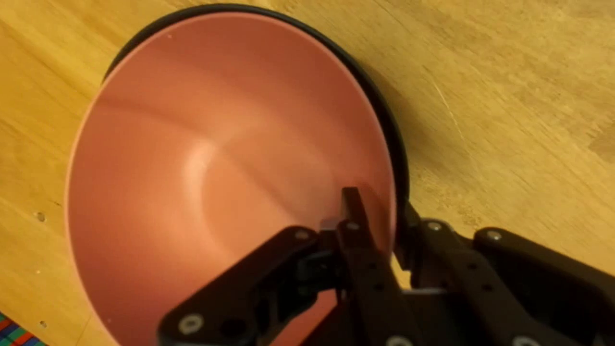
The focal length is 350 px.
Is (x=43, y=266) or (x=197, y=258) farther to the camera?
(x=43, y=266)

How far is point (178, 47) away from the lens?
175 mm

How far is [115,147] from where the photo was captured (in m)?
0.20

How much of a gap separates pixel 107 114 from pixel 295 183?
113mm

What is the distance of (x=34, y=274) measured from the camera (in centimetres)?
35.9

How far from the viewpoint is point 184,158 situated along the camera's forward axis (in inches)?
8.90

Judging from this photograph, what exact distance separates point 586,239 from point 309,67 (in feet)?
0.68

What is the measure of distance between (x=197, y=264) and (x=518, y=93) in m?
0.22

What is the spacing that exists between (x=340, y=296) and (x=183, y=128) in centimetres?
15.5

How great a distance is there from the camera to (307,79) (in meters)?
0.17

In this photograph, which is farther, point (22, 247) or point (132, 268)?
point (22, 247)

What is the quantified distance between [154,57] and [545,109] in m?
0.22

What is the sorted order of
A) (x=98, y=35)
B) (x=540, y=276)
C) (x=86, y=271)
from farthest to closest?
1. (x=98, y=35)
2. (x=86, y=271)
3. (x=540, y=276)

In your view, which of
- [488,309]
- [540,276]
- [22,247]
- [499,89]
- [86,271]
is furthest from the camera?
[22,247]

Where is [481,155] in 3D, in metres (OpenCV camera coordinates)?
(0.108, -0.012, 0.221)

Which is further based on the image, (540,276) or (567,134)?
(567,134)

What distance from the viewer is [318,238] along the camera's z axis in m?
0.12

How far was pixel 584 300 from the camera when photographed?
0.311ft

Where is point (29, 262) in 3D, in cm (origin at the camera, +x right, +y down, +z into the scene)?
(-28.0, 8.8, 35.4)

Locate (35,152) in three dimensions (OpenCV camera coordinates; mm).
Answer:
(-235, -19, 304)

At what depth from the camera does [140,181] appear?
214mm

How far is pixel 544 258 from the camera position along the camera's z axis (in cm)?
10.7

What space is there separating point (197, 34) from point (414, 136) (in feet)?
0.46
